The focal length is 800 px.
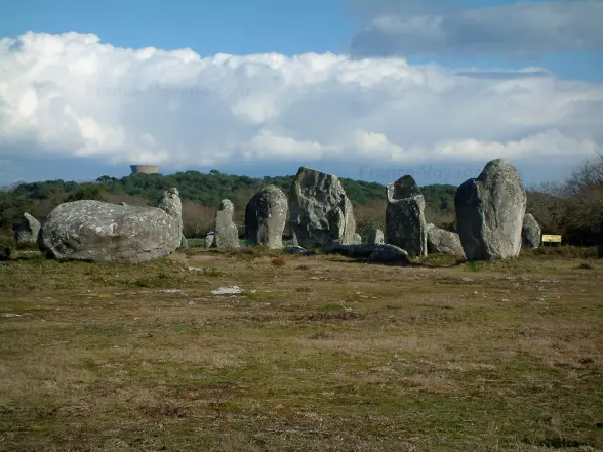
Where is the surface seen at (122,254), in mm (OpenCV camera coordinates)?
(-5425, 871, 24186)

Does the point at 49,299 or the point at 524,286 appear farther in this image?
the point at 524,286

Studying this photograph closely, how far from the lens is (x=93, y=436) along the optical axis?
7555mm

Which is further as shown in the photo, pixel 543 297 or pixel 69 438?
pixel 543 297

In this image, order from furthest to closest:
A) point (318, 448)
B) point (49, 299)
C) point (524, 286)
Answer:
point (524, 286)
point (49, 299)
point (318, 448)

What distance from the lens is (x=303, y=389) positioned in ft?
31.5

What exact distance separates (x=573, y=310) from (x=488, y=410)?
9320 mm

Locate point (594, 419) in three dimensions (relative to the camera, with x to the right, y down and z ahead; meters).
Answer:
(3.06, 2.03, 8.35)

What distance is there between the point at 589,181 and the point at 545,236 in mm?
22342

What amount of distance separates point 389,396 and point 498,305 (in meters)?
9.19

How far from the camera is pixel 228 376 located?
406 inches

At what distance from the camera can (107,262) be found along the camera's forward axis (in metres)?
24.0

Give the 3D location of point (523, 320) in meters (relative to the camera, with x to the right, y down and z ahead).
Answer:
(4.40, 1.87, 15.82)

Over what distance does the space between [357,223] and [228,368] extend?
47835 millimetres

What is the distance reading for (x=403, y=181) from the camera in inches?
1512

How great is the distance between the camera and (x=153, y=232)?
81.6 ft

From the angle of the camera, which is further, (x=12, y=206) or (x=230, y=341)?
(x=12, y=206)

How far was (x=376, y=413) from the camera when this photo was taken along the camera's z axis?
8559 mm

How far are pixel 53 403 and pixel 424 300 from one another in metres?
11.5

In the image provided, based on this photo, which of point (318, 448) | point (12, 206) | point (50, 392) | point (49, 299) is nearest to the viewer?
point (318, 448)

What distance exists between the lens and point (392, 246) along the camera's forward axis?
104 ft

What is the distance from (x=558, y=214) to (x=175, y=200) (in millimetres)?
24439

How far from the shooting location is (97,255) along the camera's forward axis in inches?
940
